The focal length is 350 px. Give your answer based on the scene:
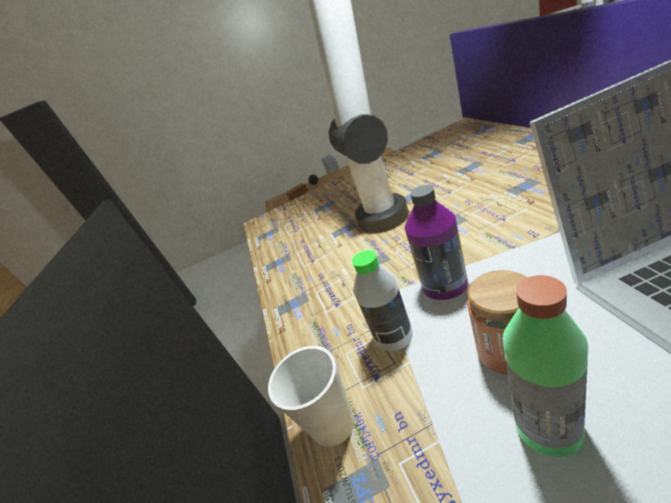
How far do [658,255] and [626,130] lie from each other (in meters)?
0.157

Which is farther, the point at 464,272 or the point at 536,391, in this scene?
the point at 464,272

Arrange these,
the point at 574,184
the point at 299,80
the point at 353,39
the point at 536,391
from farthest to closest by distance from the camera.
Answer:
the point at 299,80 > the point at 353,39 > the point at 574,184 > the point at 536,391

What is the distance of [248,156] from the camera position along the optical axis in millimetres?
2619

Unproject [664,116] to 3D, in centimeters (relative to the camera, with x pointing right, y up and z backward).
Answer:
(37.6, 15.4, -39.8)

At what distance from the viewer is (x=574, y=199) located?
407 millimetres

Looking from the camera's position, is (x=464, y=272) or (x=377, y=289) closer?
(x=377, y=289)

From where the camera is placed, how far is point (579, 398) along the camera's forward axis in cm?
26.5

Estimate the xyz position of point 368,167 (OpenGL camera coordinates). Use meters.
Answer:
(0.062, 0.159, -0.657)

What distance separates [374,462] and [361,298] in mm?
171

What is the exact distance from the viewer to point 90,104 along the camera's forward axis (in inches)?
88.75

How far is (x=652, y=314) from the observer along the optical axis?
366mm

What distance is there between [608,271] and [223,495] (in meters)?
0.820

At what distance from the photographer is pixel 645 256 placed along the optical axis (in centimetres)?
42.8

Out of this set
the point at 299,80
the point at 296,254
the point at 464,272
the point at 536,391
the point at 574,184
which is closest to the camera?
the point at 536,391

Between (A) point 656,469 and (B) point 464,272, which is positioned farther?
(B) point 464,272

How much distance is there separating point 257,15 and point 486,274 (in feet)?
8.180

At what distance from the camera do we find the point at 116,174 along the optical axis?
2481 mm

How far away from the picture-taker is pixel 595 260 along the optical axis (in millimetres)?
425

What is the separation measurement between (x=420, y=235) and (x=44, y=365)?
53.2 cm

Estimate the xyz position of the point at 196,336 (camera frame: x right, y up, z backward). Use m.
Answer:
(-0.402, -0.246, -1.011)

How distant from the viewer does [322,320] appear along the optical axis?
0.559m

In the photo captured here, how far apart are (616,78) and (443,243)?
505 millimetres
